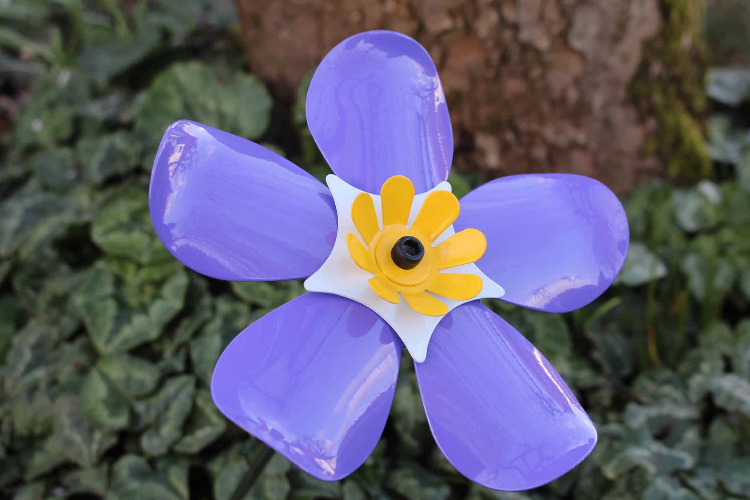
Input: What's the spatial distance between the purple flower sculpture at x=388, y=264 and the yellow inner flower at x=421, y=246 in meters? Number only.
Output: 0.011
Input: What's the spatial distance between the yellow petal at x=457, y=286 and the ivy leaf at x=203, y=101 in meters? Number only.
Output: 0.255
Input: With the gripper opened to 0.14 m, will the glossy purple petal at x=499, y=404 fit between the fingers? Return a boolean.
Output: true
